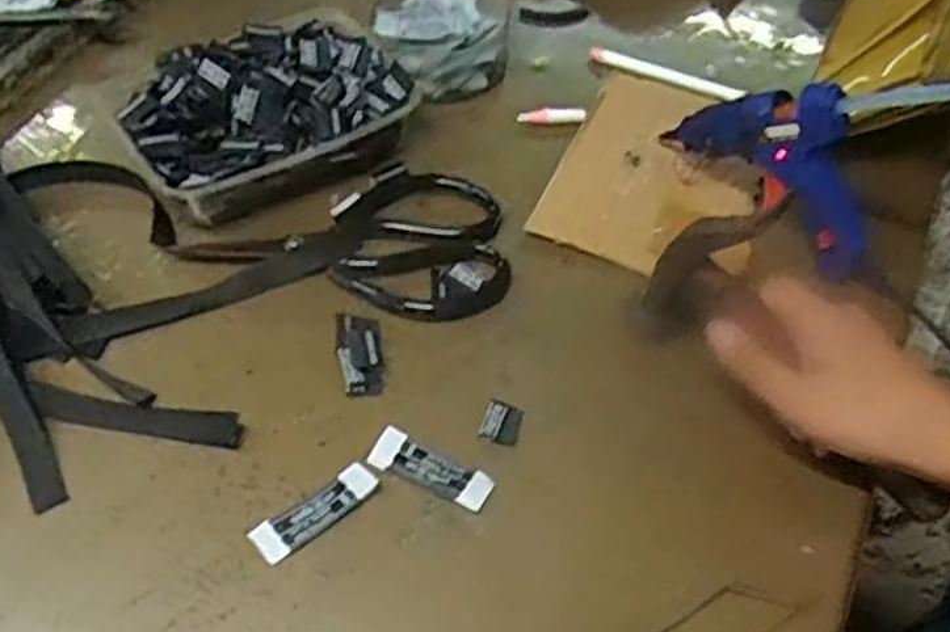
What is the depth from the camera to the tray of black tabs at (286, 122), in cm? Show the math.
Edge pixels: (138, 159), (396, 61)
Physical span parallel to the image plane ≈ 16.7 cm
Span in the image = √((396 - 138)² + (159 - 61)²) = 276 px
Focal length ≈ 860 px
Distance from the camera = focal length · physical span / span in the image = 860 · 16.7 / 276 = 52.0 cm
